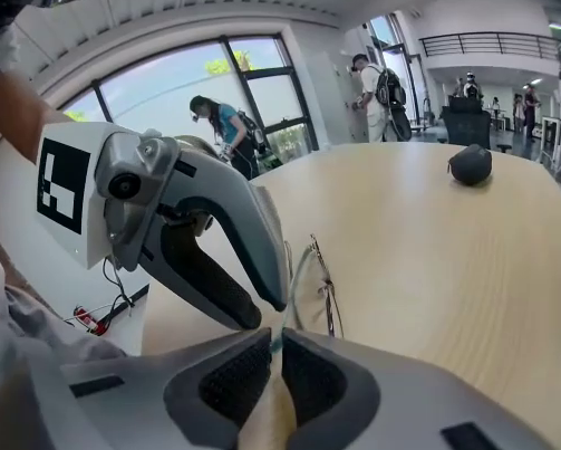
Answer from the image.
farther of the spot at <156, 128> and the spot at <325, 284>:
the spot at <156, 128>
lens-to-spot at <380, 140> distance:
189 cm
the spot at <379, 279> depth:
15 cm
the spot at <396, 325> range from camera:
11 cm
